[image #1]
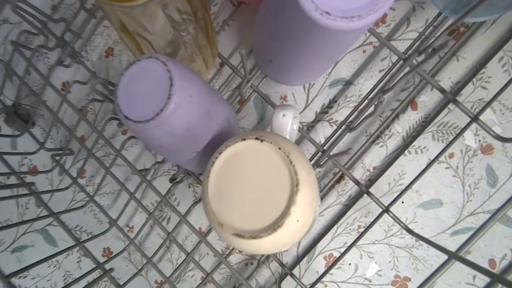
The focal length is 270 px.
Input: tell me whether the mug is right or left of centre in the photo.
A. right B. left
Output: B
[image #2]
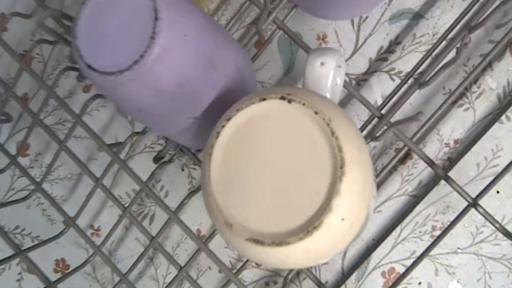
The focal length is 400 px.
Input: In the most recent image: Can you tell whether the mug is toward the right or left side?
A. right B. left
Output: B
